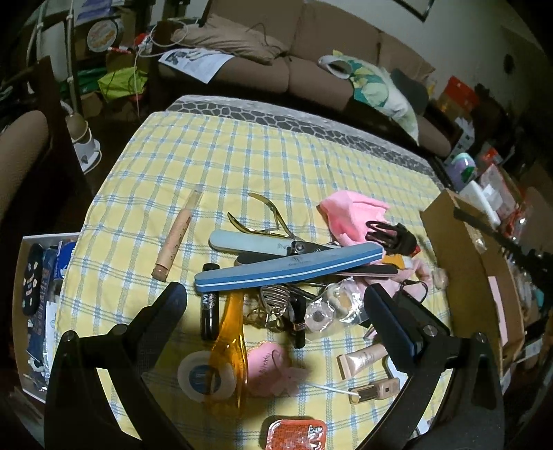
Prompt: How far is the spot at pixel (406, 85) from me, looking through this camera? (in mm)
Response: 1054 mm

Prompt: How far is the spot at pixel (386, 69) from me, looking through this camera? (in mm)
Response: 1058 mm

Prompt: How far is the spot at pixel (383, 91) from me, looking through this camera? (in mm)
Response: 762 mm

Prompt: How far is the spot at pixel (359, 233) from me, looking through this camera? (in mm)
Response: 226 mm

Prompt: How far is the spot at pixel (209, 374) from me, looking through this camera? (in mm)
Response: 127 mm

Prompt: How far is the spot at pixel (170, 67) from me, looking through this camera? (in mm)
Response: 652 mm

